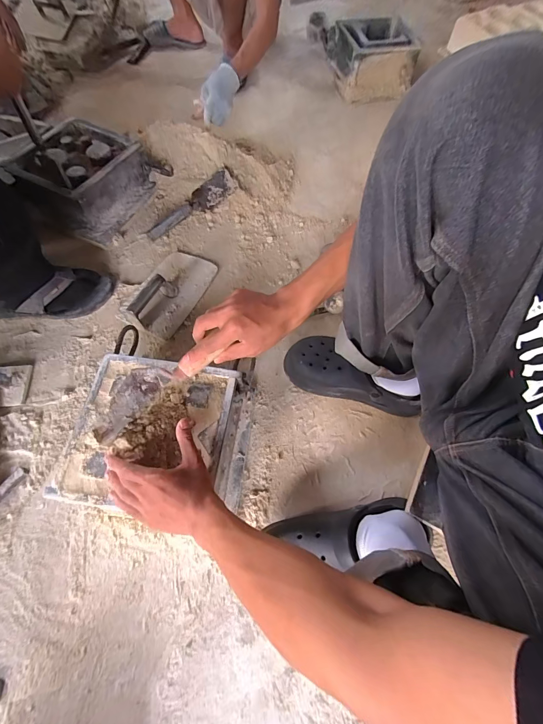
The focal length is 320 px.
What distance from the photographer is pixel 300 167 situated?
38.54 inches

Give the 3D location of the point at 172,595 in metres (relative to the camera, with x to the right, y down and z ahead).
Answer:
(-0.155, 0.367, 0.507)

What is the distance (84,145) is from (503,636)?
1.108 m

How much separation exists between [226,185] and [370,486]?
802 mm

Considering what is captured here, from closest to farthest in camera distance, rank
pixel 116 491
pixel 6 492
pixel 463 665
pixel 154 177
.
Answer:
pixel 463 665
pixel 116 491
pixel 6 492
pixel 154 177

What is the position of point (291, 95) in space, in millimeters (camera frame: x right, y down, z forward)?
(74, -966, 1171)

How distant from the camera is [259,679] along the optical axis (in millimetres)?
458

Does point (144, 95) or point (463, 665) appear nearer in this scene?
point (463, 665)

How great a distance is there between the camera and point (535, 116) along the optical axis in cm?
18.2

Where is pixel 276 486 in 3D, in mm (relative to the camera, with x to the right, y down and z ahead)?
(9, 222, 574)

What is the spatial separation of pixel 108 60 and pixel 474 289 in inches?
63.23

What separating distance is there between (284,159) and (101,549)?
3.501 ft

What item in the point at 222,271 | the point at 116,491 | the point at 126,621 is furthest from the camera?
the point at 222,271

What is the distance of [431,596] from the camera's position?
309 mm

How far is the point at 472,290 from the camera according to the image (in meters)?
0.273

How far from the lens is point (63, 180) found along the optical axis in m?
0.724

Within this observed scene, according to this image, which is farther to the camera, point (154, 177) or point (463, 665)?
point (154, 177)

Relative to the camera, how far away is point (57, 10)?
3.398ft

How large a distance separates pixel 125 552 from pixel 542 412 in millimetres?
598

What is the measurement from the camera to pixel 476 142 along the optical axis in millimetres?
190

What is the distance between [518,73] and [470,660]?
0.994 feet

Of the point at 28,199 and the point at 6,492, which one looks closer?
the point at 6,492

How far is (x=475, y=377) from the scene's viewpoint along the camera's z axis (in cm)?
32.7
